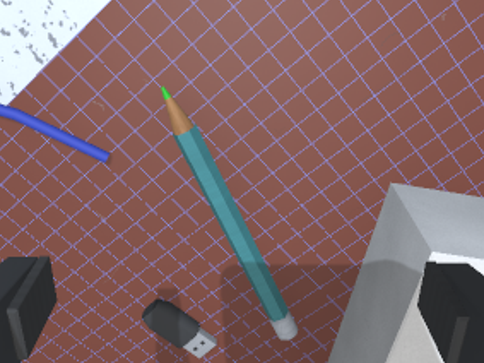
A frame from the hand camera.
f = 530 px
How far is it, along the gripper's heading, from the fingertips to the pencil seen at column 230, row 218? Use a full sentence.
The forward distance from the fingertips along the tool axis to the pencil seen at column 230, row 218 is 100 millimetres.
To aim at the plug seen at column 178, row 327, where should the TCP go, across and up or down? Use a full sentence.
In the plane perpendicular to the gripper's axis, the tool must move to align with the plug seen at column 178, row 327 by 26 millimetres left and 97 millimetres down.
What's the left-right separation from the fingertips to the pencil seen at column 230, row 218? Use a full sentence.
Seen from the wrist camera, the pencil seen at column 230, row 218 is offset from the fingertips by 3 millimetres left.
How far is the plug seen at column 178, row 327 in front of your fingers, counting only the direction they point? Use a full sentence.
In the pointing direction, the distance still to close between the jaws and the plug seen at column 178, row 327 is 101 millimetres.
